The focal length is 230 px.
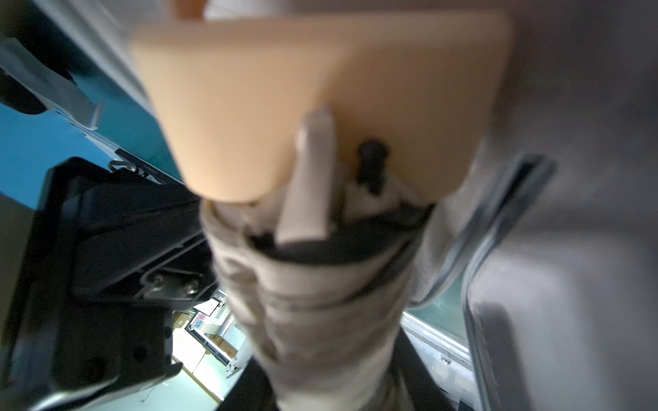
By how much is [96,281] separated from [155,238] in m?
0.02

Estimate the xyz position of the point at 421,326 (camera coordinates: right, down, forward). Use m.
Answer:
(0.093, 0.123, 0.230)

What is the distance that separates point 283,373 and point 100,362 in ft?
0.29

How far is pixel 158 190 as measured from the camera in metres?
0.11

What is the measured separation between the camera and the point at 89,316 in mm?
86

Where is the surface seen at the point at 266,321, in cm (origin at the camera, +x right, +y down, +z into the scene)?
(-1.4, 2.7, 5.3)

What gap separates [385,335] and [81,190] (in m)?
0.14

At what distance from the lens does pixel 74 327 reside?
3.27 inches

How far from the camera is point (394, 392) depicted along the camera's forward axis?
0.213 ft

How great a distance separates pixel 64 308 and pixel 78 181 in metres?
0.05

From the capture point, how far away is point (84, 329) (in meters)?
0.09

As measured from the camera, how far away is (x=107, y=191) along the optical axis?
103mm

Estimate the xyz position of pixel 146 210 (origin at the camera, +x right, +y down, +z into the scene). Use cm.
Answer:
(-7.9, 0.6, 10.0)

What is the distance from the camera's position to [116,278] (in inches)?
3.36

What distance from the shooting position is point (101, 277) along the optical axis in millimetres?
84

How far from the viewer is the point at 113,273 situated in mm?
85
